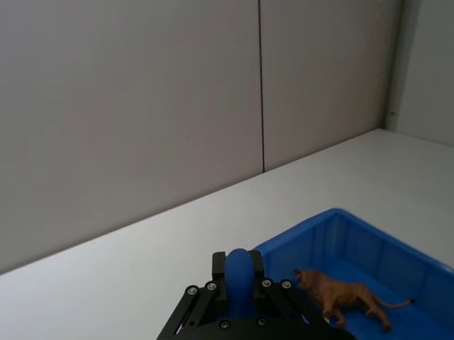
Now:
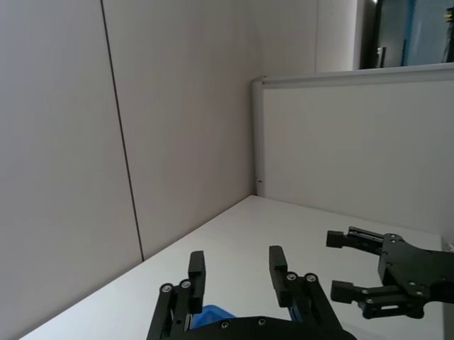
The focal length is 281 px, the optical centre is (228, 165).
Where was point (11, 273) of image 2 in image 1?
[166, 155]
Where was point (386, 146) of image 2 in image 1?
out of view
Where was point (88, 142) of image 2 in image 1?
[229, 46]
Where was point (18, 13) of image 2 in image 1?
out of view
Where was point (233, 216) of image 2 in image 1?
[356, 146]
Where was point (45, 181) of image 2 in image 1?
[192, 80]
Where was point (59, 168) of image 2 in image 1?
[204, 69]
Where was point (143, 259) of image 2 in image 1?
[264, 170]
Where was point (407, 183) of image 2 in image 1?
out of view
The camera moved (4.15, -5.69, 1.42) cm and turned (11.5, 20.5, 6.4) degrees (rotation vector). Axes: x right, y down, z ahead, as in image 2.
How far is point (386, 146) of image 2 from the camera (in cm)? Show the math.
Same point in image 1: out of view, so can't triangulate
Depth ≈ 63.4 cm
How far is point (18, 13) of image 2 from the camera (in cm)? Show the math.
Same point in image 1: out of view, so can't triangulate
Depth ≈ 35.7 cm
